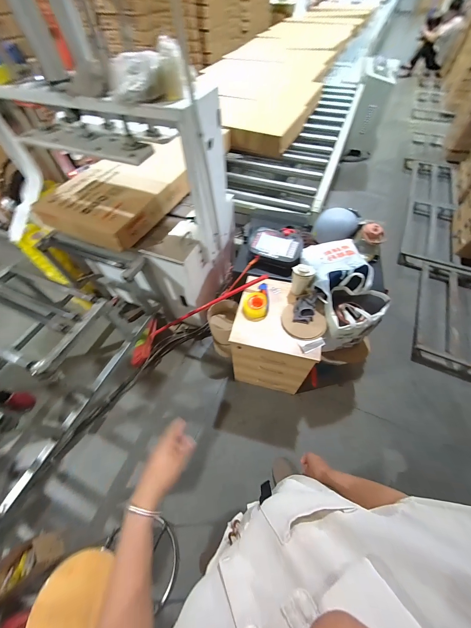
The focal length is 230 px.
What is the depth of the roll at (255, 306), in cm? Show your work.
Edges: (255, 291), (255, 321)
Physical size ~ 14.3 cm
Apparent size = 321 - 291 = 30 px
Distance from the camera = focal length * physical size / apparent size = 230 * 14.3 / 30 = 109.6 cm
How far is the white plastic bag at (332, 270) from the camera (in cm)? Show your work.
Edges: (300, 263), (369, 263)
Physical size ~ 32.9 cm
Apparent size = 369 - 300 = 69 px
Distance from the camera = focal length * physical size / apparent size = 230 * 32.9 / 69 = 109.7 cm
